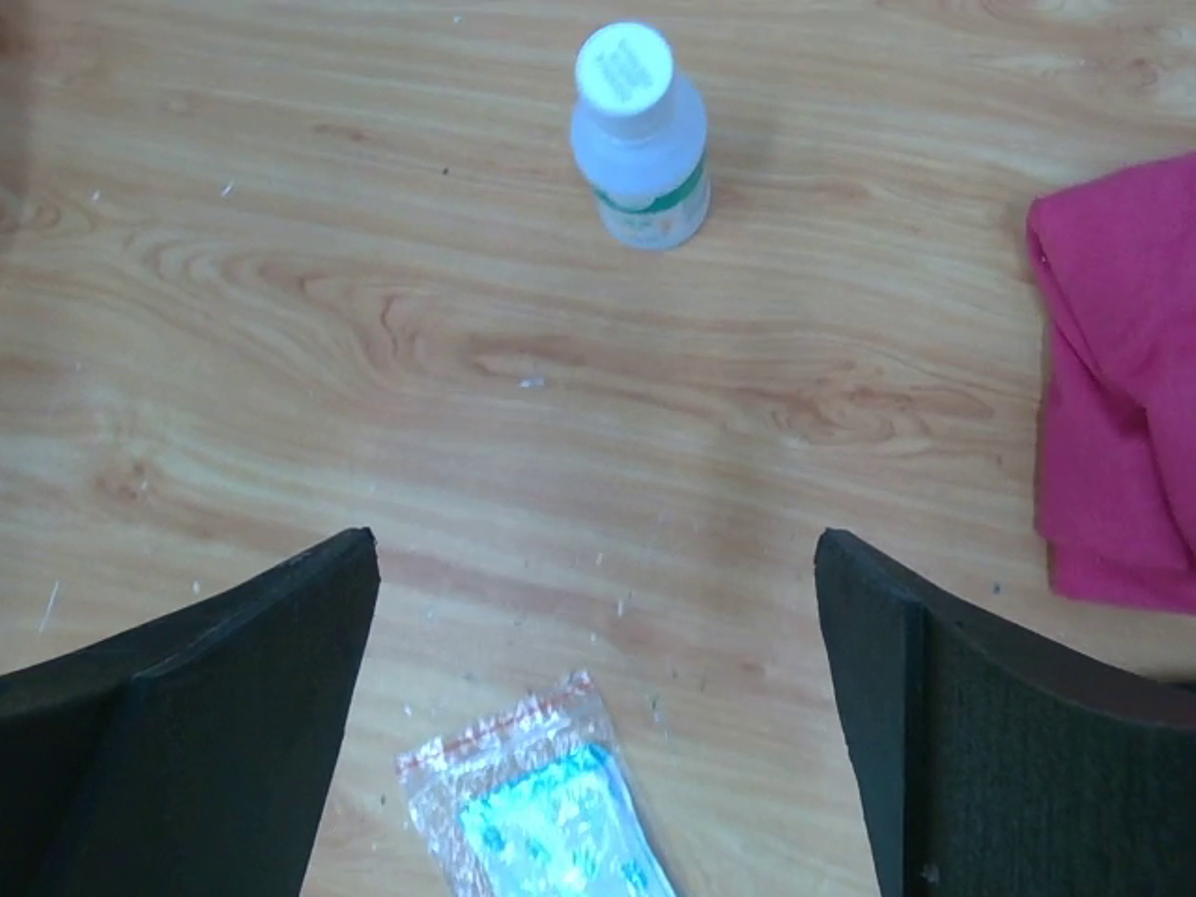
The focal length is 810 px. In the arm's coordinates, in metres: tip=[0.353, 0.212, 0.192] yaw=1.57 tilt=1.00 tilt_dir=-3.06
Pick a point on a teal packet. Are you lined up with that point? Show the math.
Teal packet: pixel (520, 795)
Spot straight below the gripper: (667, 547)
Gap right in the picture ≈ -0.058 m
Gap up in the picture ≈ -0.096 m
Picture right, in the arm's axes = (cos(yaw), sin(yaw)) = (cos(1.57), sin(1.57)) = (0.001, 1.000)
Picture up, in the arm's axes = (-sin(yaw), cos(yaw)) = (-1.000, 0.001)
Move = gap right × picture right + gap up × picture up = -0.058 × (0.001, 1.000) + (-0.096) × (-1.000, 0.001) = (0.096, -0.058) m
Goal = tip + move = (0.353, 0.212) + (0.096, -0.058) = (0.449, 0.154) m
Length of the move = √(0.096² + (-0.058)²) = 0.112 m
Lined up (within 0.02 m)? 0.112 ≥ 0.02, so no
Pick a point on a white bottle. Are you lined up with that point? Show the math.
White bottle: pixel (636, 135)
Spot straight below the gripper: (667, 547)
Gap right in the picture ≈ -0.002 m
Gap up in the picture ≈ 0.123 m
Picture right, in the arm's axes = (cos(yaw), sin(yaw)) = (cos(1.57), sin(1.57)) = (0.001, 1.000)
Picture up, in the arm's axes = (-sin(yaw), cos(yaw)) = (-1.000, 0.001)
Move = gap right × picture right + gap up × picture up = -0.002 × (0.001, 1.000) + 0.123 × (-1.000, 0.001) = (-0.123, -0.002) m
Goal = tip + move = (0.353, 0.212) + (-0.123, -0.002) = (0.230, 0.210) m
Length of the move = √((-0.123)² + (-0.002)²) = 0.123 m
Lined up (within 0.02 m)? 0.123 ≥ 0.02, so no
